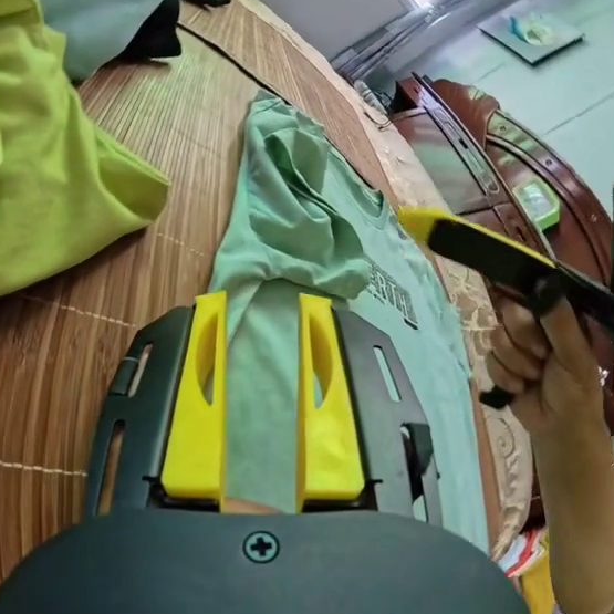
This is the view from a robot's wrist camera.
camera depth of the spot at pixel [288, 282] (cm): 27.6
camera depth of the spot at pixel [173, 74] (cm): 27.8
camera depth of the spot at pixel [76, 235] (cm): 13.0
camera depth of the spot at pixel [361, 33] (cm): 199.6
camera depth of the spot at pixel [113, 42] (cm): 16.7
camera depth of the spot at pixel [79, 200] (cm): 13.0
